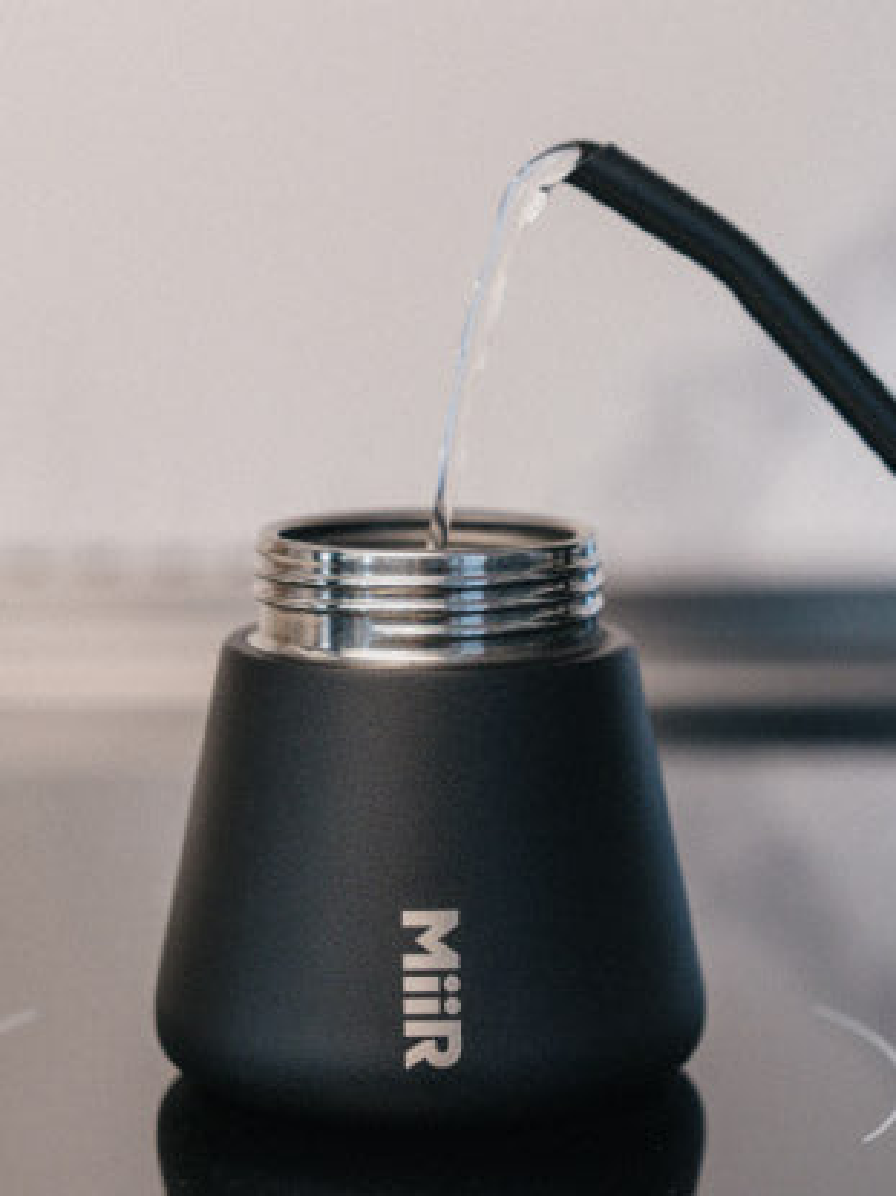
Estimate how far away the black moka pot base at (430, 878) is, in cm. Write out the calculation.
Endpoints: (154, 987), (705, 987)
Physical size: about 12.9 cm
Apparent size = 705 - 154 = 551 px
Focal length: about 2110 px
Distance = focal length * physical size / apparent size = 2110 * 12.9 / 551 = 49.4 cm
